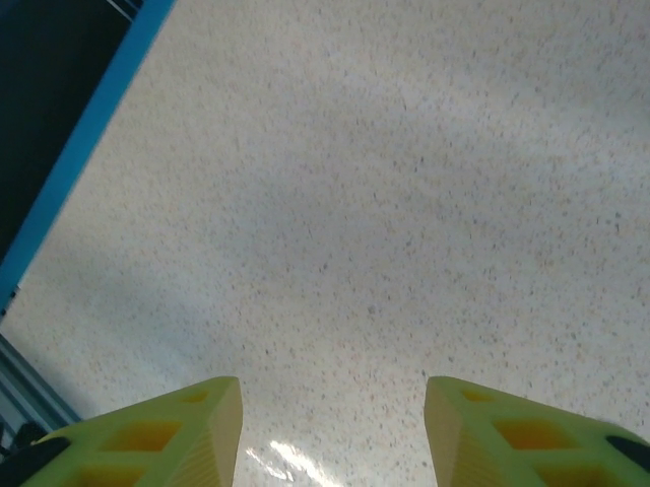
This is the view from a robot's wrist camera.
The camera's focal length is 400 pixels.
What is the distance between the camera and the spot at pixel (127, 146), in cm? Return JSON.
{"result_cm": 53.6}
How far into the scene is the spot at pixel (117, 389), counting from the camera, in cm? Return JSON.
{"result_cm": 45.9}
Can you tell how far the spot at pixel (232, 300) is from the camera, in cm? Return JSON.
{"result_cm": 43.0}
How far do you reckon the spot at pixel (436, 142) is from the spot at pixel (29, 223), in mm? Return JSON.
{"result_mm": 589}
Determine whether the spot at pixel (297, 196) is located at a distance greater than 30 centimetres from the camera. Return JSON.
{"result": true}
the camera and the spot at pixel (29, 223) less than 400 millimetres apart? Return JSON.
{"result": false}
